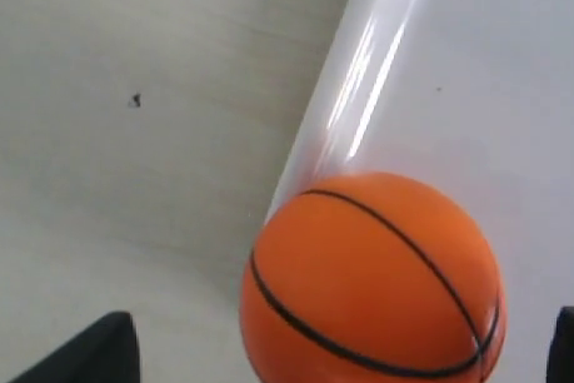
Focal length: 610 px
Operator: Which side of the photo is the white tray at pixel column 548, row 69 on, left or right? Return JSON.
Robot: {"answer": "right"}
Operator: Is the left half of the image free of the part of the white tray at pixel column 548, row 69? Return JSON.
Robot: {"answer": "yes"}
